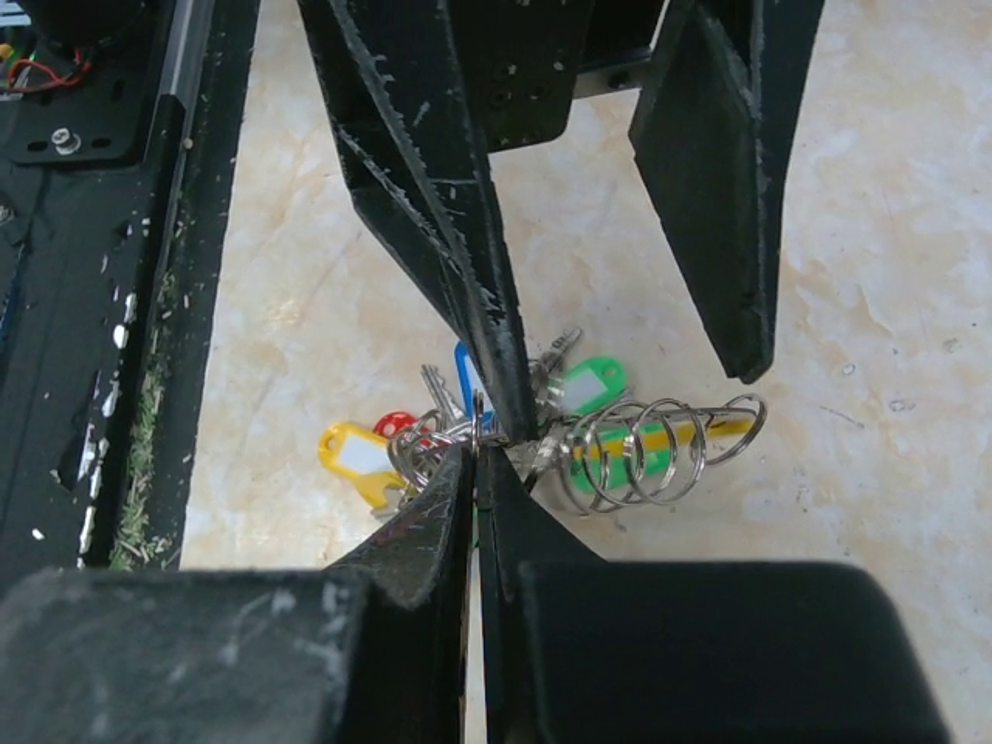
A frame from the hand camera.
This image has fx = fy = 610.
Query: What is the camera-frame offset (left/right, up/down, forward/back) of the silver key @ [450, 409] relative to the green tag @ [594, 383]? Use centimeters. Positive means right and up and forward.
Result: [-6.2, -1.1, +0.2]
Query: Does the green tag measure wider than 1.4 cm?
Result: Yes
